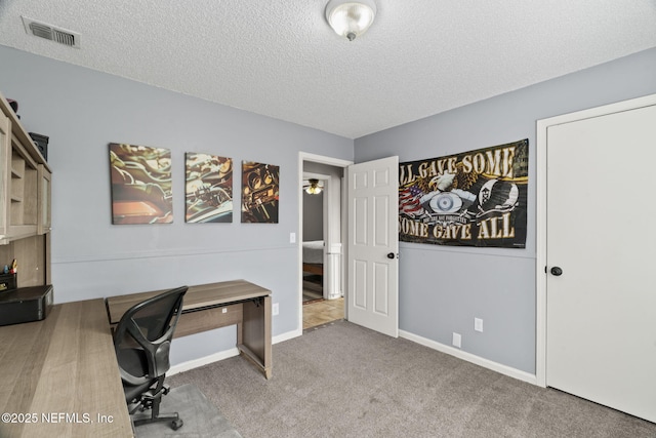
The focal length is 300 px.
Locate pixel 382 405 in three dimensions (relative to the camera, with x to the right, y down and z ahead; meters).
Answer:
(0.39, 1.33, 2.11)

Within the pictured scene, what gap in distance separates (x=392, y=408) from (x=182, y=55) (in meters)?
2.83

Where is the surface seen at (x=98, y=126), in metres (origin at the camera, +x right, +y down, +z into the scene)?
(-1.74, -0.70, 2.25)

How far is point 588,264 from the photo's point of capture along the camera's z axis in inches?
84.6

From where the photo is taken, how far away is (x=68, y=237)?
7.02 feet

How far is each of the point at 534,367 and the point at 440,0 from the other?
8.93ft

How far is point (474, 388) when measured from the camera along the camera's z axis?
234 cm

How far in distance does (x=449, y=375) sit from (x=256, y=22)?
2962mm

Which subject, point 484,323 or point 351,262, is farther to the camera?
point 351,262

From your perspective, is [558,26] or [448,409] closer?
[558,26]

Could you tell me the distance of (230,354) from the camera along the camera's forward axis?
286 cm

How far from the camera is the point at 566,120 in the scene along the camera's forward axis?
7.34 ft

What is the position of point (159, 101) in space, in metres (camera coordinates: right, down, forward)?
(-1.42, -1.00, 2.51)

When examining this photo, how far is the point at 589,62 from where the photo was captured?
208cm

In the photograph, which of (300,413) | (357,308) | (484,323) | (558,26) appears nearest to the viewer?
(558,26)

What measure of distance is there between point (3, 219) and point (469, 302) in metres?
3.15

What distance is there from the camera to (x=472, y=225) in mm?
2766

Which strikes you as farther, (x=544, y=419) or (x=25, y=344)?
(x=544, y=419)

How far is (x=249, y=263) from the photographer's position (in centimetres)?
304

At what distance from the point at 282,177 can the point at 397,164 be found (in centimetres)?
128

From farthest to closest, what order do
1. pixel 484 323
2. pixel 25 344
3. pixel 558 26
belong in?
pixel 484 323, pixel 558 26, pixel 25 344

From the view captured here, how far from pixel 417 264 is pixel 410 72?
1.91 meters

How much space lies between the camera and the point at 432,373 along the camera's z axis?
2559 mm
